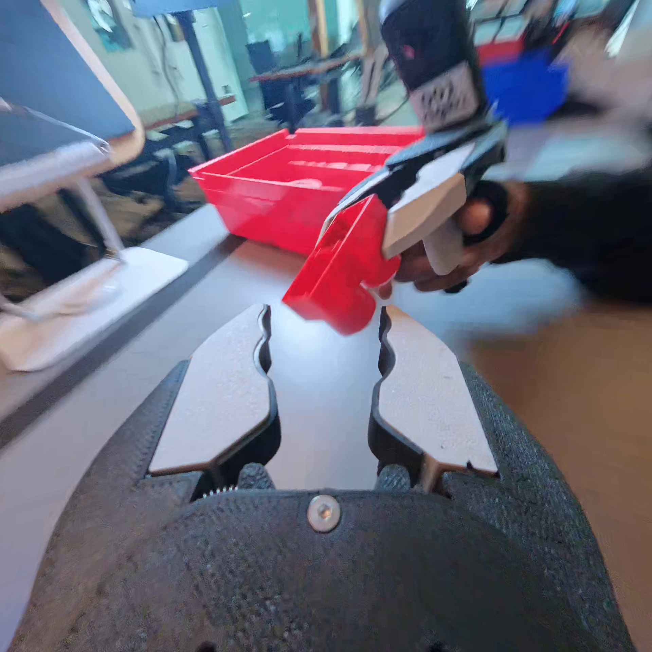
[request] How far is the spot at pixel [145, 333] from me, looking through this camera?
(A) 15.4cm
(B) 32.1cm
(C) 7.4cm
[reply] B
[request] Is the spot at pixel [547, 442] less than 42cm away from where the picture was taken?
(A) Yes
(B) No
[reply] A
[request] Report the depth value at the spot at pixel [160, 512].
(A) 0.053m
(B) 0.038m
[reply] A
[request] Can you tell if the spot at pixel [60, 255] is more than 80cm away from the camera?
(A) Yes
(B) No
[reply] A
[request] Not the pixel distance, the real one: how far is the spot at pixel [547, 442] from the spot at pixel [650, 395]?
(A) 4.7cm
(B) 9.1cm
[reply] B
